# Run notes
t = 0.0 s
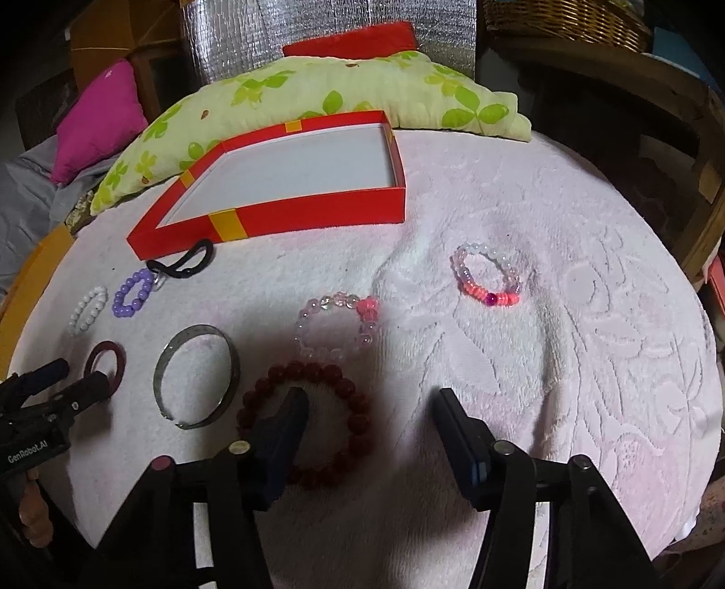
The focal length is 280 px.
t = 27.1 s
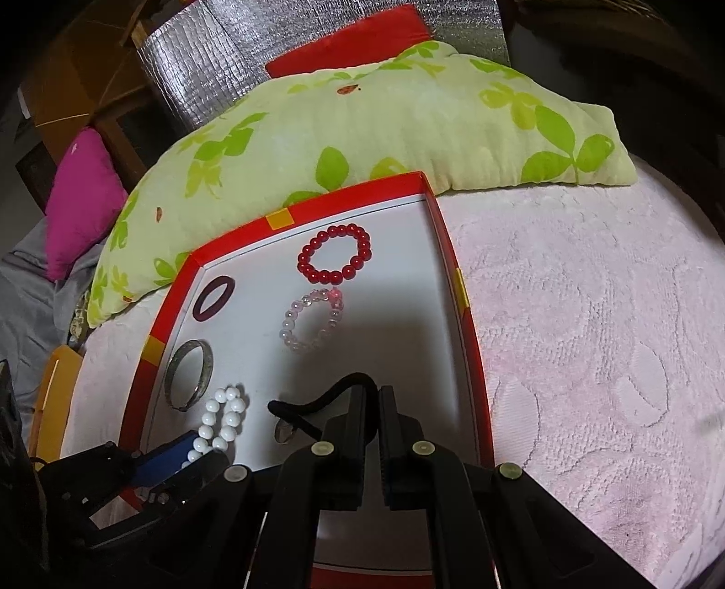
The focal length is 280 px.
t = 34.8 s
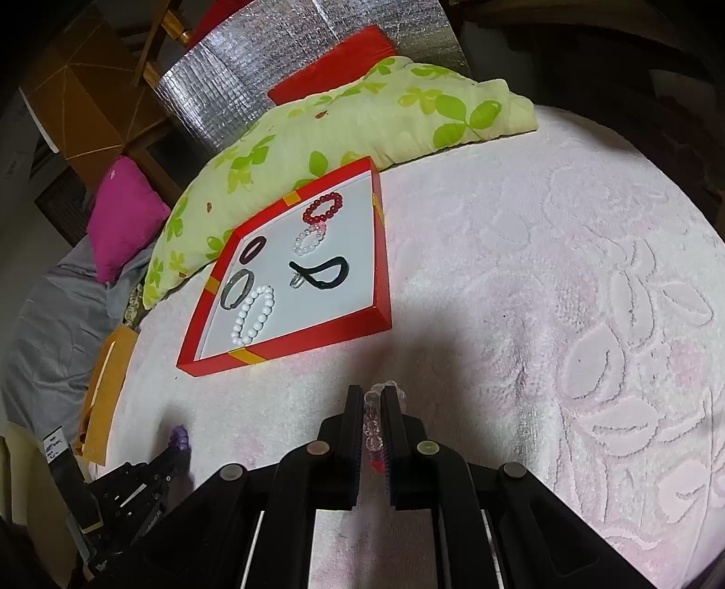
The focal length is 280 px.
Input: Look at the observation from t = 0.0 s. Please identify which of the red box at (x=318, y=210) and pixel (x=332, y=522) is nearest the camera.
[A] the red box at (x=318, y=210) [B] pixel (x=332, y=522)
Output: [B]
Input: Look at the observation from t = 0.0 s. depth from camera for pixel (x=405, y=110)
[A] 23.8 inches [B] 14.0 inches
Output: [B]
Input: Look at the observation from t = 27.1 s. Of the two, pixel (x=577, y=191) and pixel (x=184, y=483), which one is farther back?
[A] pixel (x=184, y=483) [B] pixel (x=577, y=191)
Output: [B]
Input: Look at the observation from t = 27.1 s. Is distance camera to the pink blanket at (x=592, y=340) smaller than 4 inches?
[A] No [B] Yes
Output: [A]
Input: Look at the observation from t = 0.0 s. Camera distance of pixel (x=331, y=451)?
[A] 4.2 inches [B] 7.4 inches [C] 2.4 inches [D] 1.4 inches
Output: [A]
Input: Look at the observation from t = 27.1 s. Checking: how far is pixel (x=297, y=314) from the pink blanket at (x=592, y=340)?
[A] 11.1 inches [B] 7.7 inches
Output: [B]
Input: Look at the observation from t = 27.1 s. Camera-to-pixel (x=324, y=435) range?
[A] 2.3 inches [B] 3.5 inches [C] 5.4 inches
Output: [B]
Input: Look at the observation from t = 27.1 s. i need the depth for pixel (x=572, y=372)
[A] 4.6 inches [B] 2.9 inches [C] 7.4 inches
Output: [A]
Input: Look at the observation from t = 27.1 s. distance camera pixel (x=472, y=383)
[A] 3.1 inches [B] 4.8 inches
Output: [B]
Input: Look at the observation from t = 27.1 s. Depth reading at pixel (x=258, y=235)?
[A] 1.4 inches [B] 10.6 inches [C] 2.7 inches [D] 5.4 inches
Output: [B]
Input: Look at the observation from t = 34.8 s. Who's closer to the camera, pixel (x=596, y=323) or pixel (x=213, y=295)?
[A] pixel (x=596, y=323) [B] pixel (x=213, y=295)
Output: [A]
